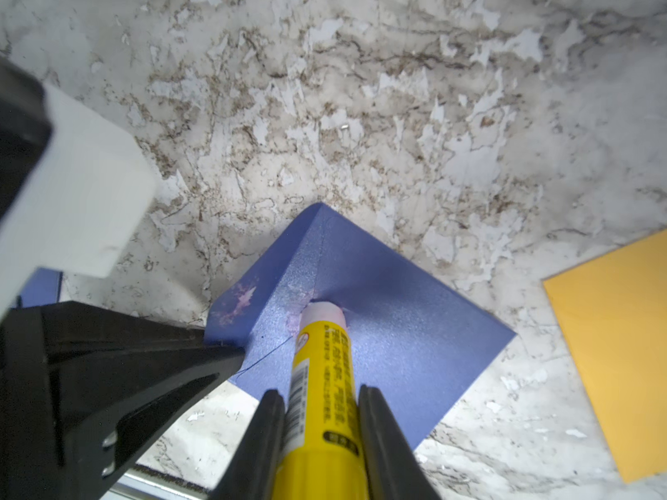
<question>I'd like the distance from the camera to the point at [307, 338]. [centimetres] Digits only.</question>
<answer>10.4</answer>
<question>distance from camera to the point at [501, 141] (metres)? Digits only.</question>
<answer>0.127</answer>
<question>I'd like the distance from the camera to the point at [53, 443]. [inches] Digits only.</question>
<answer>2.6</answer>
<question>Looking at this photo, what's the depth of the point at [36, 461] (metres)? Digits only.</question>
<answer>0.063</answer>
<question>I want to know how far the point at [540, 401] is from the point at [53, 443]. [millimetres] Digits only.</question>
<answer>195</answer>
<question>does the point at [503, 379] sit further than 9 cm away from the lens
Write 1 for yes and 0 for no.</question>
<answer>1</answer>
